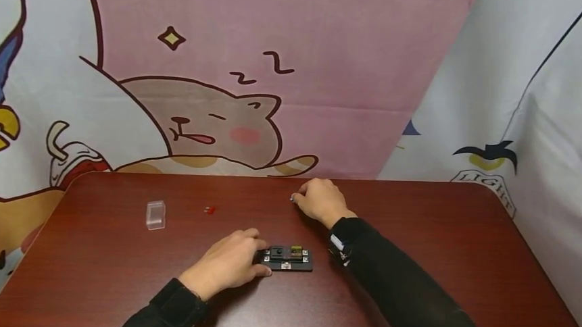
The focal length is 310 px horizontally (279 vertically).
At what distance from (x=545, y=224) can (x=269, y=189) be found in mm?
534

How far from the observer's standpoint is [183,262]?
575mm

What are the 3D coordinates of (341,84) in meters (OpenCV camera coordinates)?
(0.087, -0.150, 0.548)

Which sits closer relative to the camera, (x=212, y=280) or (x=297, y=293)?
(x=212, y=280)

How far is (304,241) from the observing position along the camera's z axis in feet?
2.065

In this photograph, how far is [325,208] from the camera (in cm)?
57.0

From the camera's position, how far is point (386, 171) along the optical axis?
755 millimetres

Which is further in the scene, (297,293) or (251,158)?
(251,158)

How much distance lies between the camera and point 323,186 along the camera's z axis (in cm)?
61.8

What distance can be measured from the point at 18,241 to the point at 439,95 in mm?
861

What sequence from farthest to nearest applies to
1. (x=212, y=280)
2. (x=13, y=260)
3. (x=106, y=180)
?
(x=106, y=180)
(x=13, y=260)
(x=212, y=280)

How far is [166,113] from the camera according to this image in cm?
59.9

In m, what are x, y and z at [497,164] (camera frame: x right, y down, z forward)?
(0.462, 0.004, 0.727)

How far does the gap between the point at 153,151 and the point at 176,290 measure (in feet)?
1.227

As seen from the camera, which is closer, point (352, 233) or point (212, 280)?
point (212, 280)

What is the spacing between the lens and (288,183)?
753 millimetres

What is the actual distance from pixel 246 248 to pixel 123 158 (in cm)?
40.8

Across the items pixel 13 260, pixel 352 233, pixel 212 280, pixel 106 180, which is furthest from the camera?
pixel 106 180

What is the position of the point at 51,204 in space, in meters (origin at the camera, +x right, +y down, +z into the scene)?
(-0.514, 0.097, 0.642)

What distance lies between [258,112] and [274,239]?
0.280 metres

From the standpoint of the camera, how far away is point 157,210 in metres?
0.652

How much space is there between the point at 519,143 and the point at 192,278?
0.695 metres

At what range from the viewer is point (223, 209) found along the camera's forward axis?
0.680 meters
